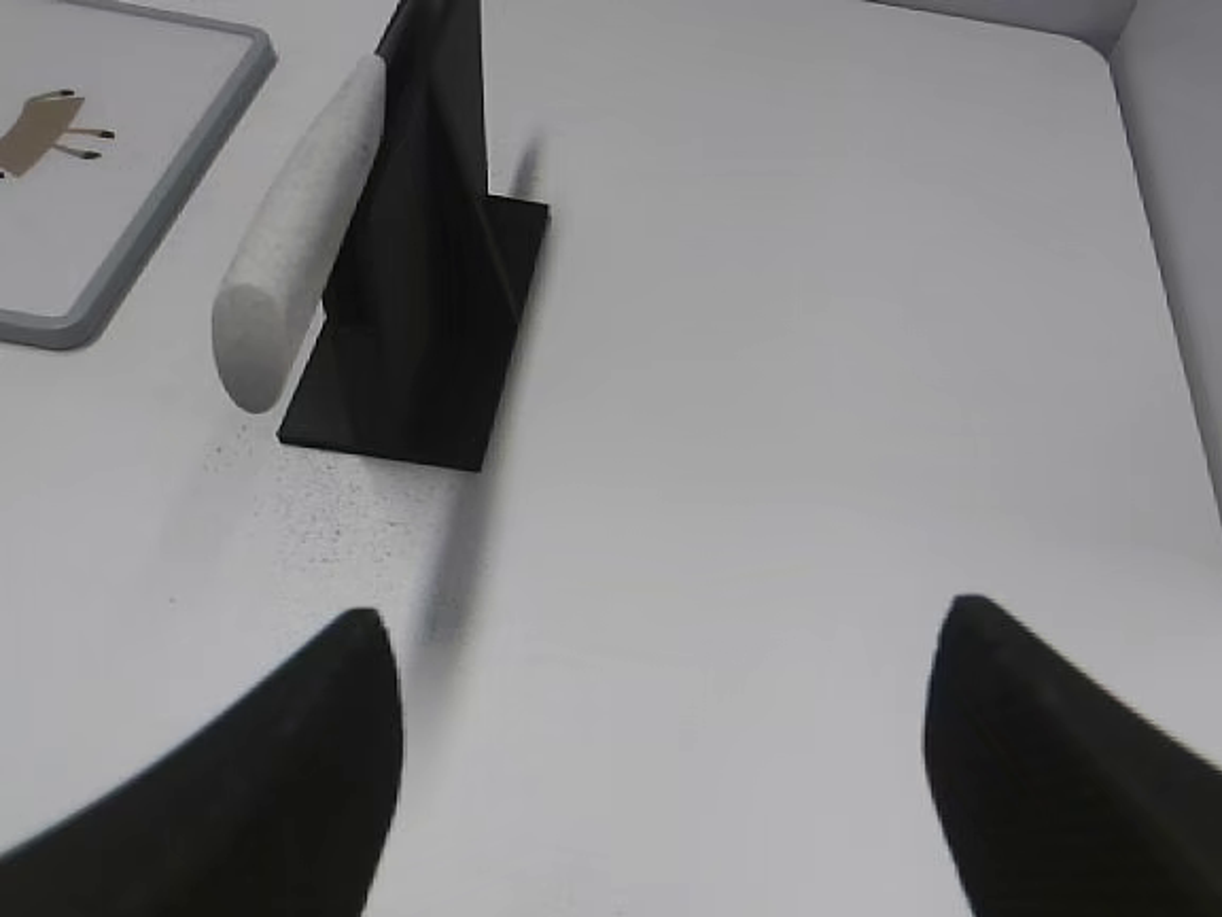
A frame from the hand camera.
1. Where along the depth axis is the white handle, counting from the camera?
~25.1 cm
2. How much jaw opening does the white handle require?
~2.2 cm
